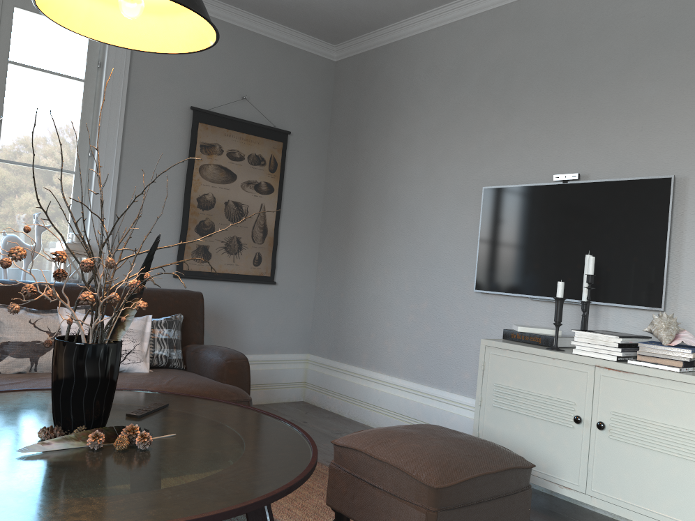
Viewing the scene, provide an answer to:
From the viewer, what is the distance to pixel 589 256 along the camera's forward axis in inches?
111

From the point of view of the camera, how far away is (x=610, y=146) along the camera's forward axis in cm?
304

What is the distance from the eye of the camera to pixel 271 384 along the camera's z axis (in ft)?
14.9

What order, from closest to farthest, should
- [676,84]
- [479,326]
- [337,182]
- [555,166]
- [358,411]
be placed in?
[676,84] → [555,166] → [479,326] → [358,411] → [337,182]

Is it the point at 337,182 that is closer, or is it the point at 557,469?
the point at 557,469

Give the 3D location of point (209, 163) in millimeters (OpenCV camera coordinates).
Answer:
(-928, -653, 4160)

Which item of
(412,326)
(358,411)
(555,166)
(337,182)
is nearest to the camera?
(555,166)

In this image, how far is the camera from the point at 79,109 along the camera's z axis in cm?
371

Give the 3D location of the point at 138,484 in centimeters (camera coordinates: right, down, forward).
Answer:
(-47, 51, 141)

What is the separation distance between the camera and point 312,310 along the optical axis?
4.81 metres

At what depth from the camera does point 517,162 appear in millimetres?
3453

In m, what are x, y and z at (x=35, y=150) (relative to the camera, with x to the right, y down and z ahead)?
(-1.80, -0.64, 3.56)

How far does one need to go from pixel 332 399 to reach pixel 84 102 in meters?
2.56

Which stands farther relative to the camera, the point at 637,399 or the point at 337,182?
the point at 337,182

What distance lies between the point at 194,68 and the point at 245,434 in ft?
9.67

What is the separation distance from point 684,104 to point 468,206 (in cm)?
127

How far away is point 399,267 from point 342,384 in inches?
37.9

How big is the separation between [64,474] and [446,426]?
2.58 meters

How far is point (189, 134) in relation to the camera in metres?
4.11

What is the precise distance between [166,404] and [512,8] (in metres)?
2.89

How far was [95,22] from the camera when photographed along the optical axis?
1.91 m

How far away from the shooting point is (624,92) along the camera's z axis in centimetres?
300

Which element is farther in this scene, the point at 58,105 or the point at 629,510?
the point at 58,105
